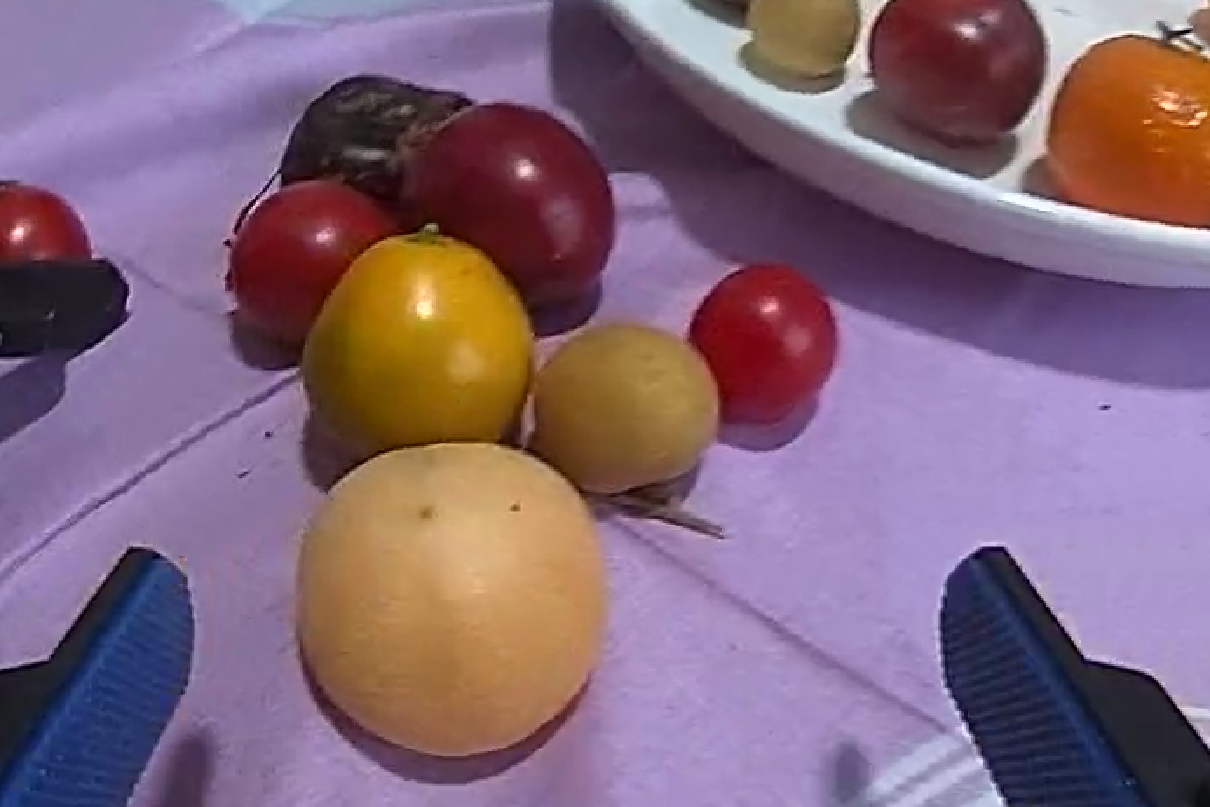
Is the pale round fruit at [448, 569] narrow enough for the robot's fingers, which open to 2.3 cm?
no
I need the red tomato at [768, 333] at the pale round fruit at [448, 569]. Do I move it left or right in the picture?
left
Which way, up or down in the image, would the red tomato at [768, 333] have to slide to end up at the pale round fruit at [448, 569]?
down
